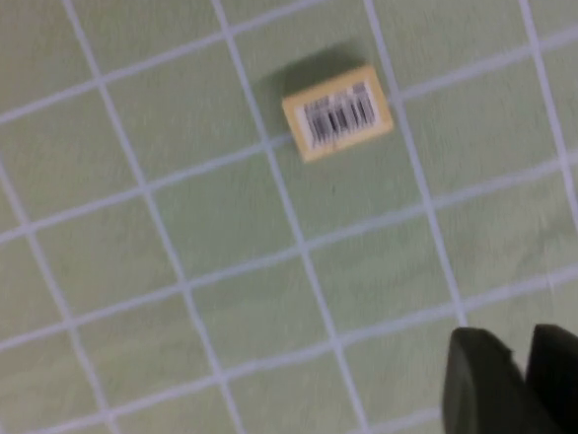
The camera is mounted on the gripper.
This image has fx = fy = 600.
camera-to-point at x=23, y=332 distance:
8.9 inches
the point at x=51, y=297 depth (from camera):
8.7 inches
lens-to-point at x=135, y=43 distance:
8.0 inches
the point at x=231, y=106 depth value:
8.1 inches
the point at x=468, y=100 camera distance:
8.1 inches
